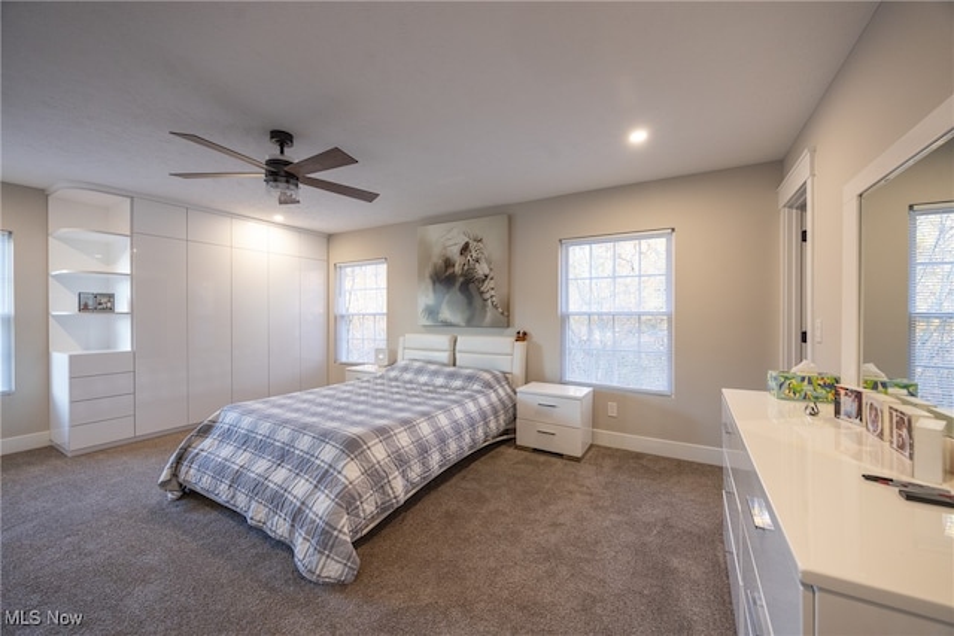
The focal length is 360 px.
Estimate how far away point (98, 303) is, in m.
3.703
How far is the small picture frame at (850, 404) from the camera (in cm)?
145.3
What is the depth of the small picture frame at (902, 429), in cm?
108.7
